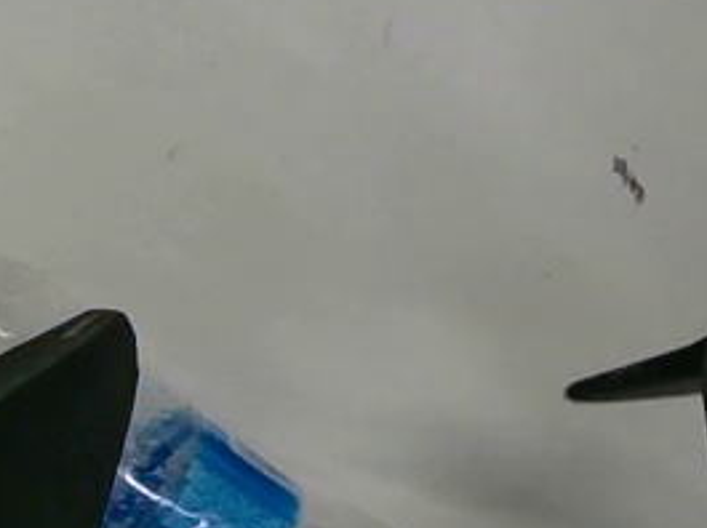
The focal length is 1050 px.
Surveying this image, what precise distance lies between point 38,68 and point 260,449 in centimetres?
15.9

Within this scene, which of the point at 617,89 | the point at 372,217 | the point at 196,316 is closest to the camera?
the point at 196,316

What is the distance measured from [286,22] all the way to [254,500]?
0.21m

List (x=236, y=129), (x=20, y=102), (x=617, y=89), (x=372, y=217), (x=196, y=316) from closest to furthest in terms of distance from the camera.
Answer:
(x=20, y=102), (x=196, y=316), (x=236, y=129), (x=372, y=217), (x=617, y=89)

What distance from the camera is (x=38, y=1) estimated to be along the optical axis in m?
0.38

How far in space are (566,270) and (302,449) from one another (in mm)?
182

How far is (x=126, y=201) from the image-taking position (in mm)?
386

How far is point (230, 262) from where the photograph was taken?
0.41 meters

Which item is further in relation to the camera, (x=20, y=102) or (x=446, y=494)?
(x=446, y=494)

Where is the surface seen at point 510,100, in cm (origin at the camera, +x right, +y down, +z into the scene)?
(8.0, -8.3, 52.3)

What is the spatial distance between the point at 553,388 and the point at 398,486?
10.6 cm

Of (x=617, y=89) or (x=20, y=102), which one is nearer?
(x=20, y=102)

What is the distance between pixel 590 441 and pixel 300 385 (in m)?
0.17

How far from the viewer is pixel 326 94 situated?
45.3cm

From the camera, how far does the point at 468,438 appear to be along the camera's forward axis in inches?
18.14

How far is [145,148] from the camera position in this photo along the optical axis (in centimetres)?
39.6

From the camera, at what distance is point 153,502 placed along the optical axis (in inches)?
12.31

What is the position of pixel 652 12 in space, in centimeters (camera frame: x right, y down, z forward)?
(18.1, -15.3, 61.6)

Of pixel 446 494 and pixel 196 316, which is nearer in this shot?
pixel 196 316

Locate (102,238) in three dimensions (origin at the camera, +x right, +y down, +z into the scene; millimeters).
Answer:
(-87, -9, 379)

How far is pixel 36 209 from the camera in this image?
36.7cm

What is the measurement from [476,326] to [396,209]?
0.07 meters

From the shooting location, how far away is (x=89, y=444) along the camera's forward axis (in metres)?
0.14
